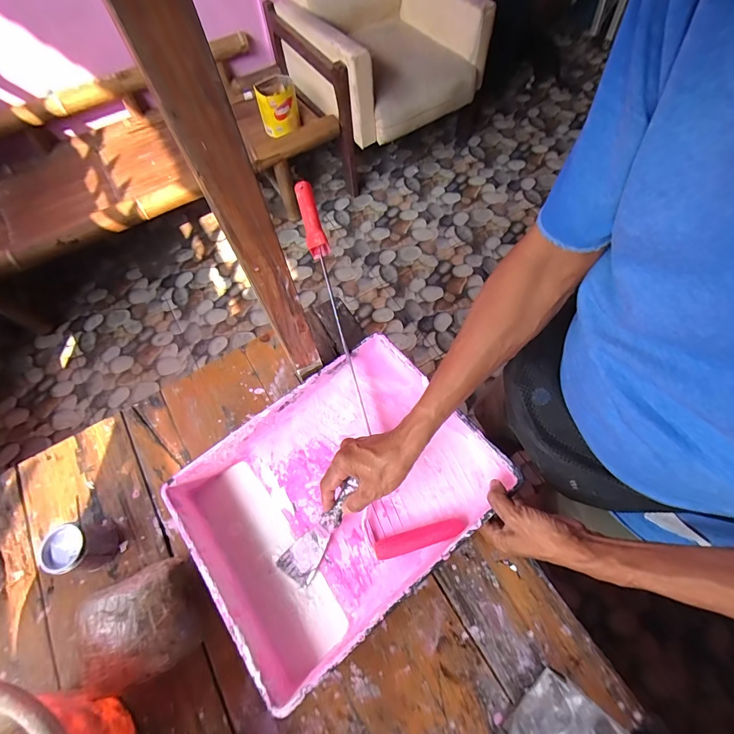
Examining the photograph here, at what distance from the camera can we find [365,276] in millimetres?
1635

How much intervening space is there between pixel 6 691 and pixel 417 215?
187.3cm

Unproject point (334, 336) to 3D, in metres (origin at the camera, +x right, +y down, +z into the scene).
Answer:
(-0.056, -0.052, 0.642)

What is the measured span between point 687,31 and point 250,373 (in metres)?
0.581

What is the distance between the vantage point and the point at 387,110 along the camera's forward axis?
57.91 inches

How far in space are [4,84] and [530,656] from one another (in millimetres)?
2287

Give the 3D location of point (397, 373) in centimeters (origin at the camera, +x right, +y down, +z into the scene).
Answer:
(4.5, 1.0, 55.2)

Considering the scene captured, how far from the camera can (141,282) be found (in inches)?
66.07

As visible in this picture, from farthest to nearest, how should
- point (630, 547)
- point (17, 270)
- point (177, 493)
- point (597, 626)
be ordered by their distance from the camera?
point (17, 270)
point (597, 626)
point (177, 493)
point (630, 547)

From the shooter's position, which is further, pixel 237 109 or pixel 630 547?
pixel 237 109

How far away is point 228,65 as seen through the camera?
1699 mm

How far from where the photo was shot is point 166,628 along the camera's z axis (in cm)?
41.2

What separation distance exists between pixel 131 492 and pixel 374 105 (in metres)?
1.616

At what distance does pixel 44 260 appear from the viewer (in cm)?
138.7

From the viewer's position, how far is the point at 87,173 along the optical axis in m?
1.470

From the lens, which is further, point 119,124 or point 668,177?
point 119,124

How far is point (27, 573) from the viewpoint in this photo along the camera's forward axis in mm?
507

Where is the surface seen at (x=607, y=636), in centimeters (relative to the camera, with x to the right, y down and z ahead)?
(66.5, 74.4, 103.8)

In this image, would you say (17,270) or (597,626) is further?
(17,270)

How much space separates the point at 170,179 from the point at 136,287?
0.495 meters

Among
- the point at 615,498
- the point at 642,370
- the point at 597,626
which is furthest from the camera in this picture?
the point at 597,626

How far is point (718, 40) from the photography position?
185 millimetres

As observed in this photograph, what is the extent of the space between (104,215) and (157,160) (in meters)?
0.362
